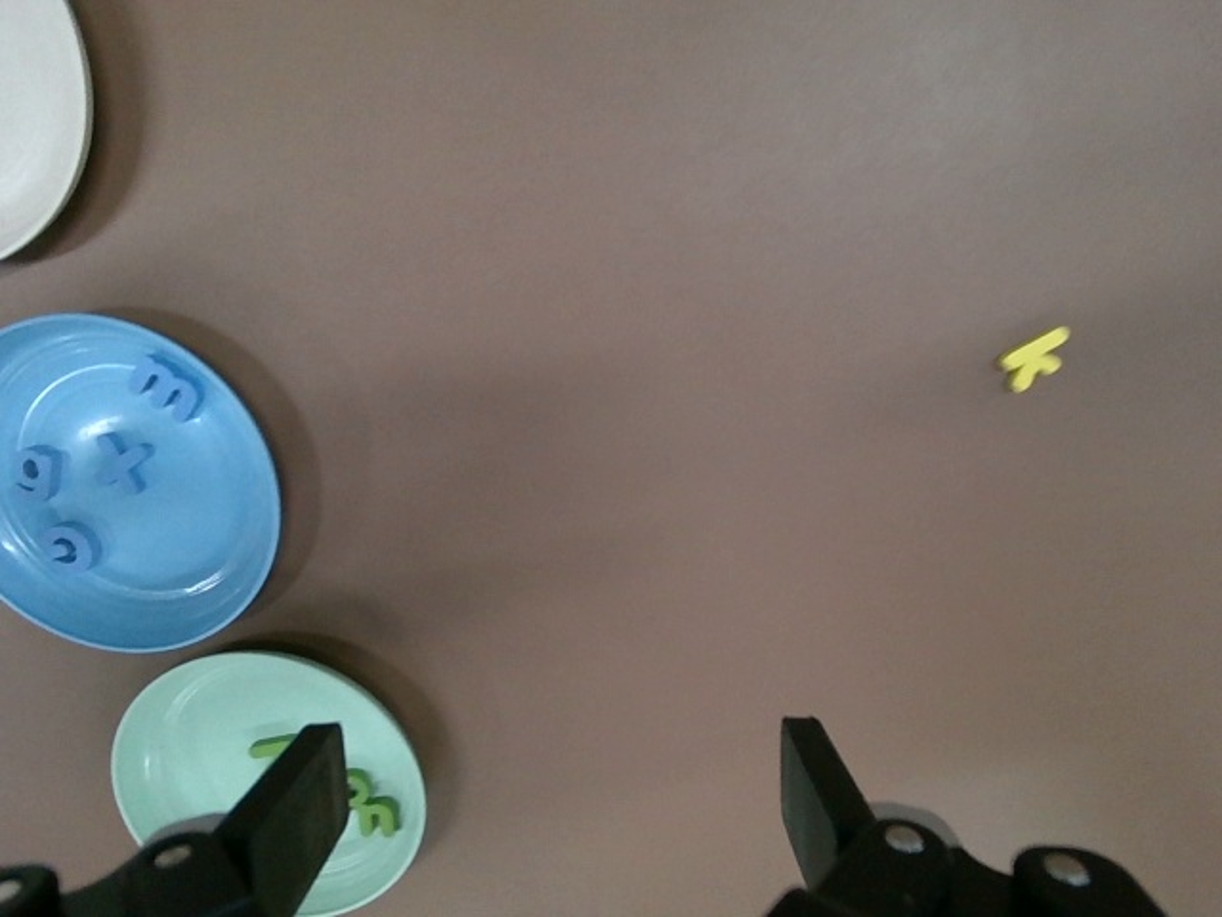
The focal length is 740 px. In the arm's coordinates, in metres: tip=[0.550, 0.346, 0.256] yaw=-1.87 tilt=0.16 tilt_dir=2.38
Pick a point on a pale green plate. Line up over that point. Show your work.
Pale green plate: pixel (184, 765)
Where the gripper would land: (624, 448)
Error right in the image ≈ -0.287 m
Error up in the image ≈ -0.209 m
Image right, in the arm's axes = (cos(yaw), sin(yaw)) = (cos(-1.87), sin(-1.87)) = (-0.295, -0.956)
Image up, in the arm's axes = (-sin(yaw), cos(yaw)) = (0.956, -0.295)
Move = error right * image right + error up * image up = -0.287 * (-0.295, -0.956) + (-0.209) * (0.956, -0.295) = (-0.115, 0.336) m
New position = tip + move = (0.550, 0.346) + (-0.115, 0.336) = (0.435, 0.682) m
Distance to move = sqrt((-0.115)^2 + 0.336^2) = 0.355 m
Lined up to begin with (within 0.02 m)? 0.355 >= 0.02, so no
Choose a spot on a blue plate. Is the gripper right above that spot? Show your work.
Blue plate: pixel (138, 495)
Where the gripper would land: (624, 448)
Error right in the image ≈ -0.285 m
Error up in the image ≈ -0.027 m
Image right, in the arm's axes = (cos(yaw), sin(yaw)) = (cos(-1.87), sin(-1.87)) = (-0.295, -0.956)
Image up, in the arm's axes = (-sin(yaw), cos(yaw)) = (0.956, -0.295)
Move = error right * image right + error up * image up = -0.285 * (-0.295, -0.956) + (-0.027) * (0.956, -0.295) = (0.058, 0.280) m
New position = tip + move = (0.550, 0.346) + (0.058, 0.280) = (0.608, 0.626) m
Distance to move = sqrt(0.058^2 + 0.280^2) = 0.286 m
Lined up (within 0.02 m)? 0.286 >= 0.02, so no
